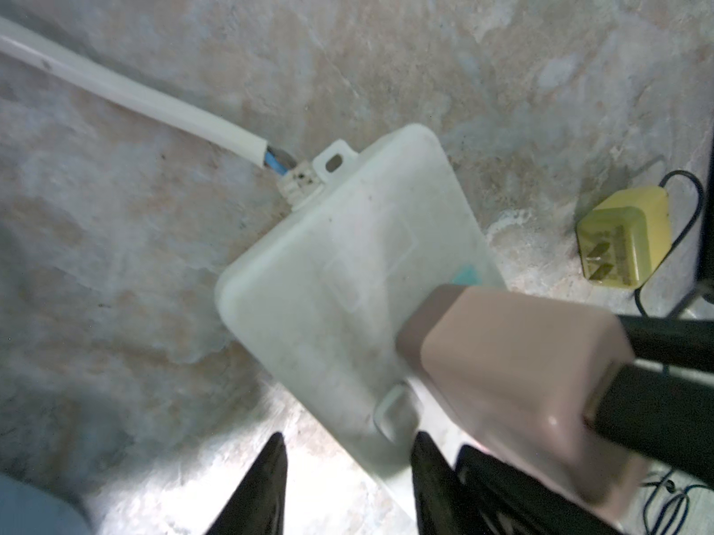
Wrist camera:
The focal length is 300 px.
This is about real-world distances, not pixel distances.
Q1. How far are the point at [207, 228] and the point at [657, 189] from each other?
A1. 23.5 centimetres

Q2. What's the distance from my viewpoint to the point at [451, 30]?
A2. 13.2 centimetres

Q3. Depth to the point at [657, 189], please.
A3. 17.7 centimetres

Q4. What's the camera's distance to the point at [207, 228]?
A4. 9.2 centimetres

